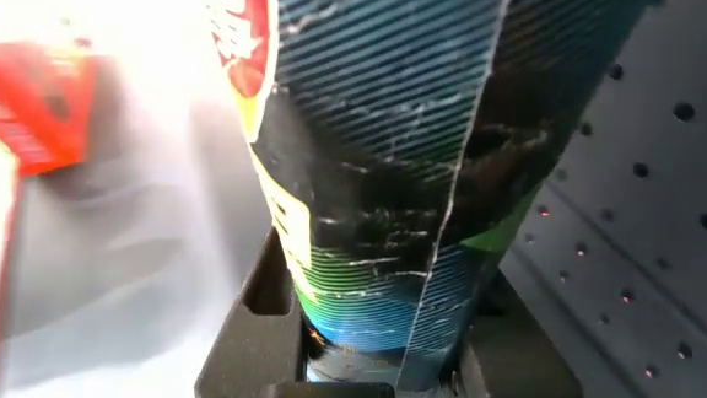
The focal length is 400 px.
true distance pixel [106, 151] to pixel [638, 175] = 363 mm
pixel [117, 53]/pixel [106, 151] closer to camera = pixel [106, 151]
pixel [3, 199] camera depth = 304 mm
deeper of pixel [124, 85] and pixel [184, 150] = pixel [124, 85]
